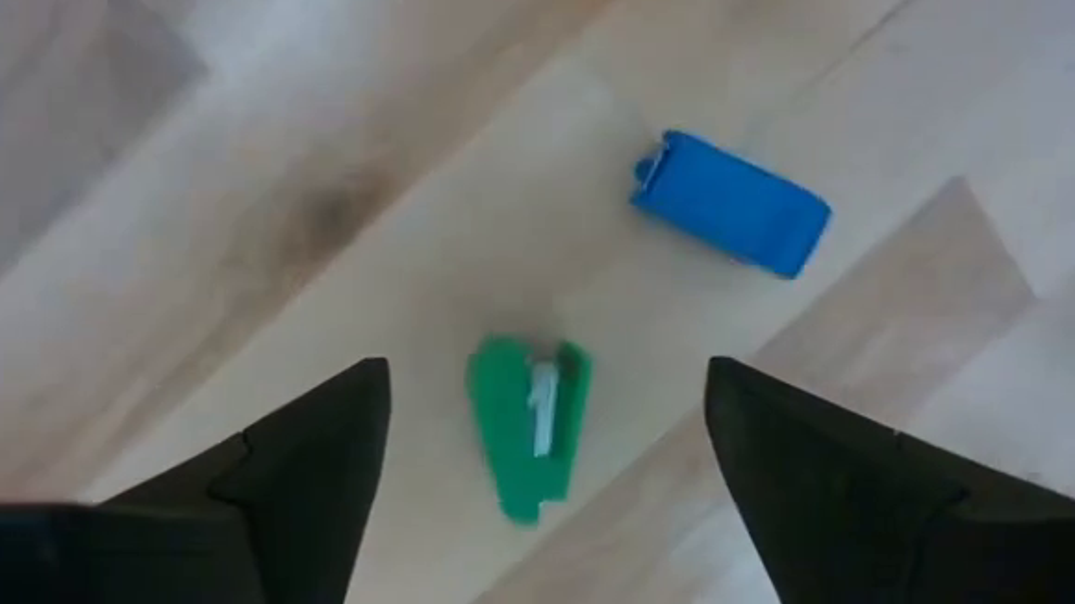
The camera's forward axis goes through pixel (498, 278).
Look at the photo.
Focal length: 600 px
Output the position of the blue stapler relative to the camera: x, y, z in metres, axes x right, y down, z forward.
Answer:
(0.048, -0.015, 0.121)
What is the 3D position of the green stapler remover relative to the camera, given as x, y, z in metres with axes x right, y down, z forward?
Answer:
(0.007, 0.031, 0.128)
